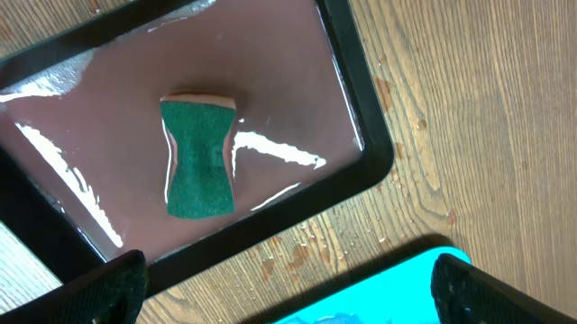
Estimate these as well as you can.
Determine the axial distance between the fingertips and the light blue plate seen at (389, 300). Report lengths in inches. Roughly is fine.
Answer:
6 in
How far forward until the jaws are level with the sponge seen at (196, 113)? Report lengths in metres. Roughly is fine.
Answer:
0.12 m
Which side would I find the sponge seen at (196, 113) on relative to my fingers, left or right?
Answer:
left
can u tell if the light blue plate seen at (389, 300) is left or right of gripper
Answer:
right
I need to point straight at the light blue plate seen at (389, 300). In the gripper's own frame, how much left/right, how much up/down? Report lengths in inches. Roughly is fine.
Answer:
right 5 in / down 9 in
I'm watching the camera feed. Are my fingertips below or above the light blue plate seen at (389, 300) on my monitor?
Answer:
above
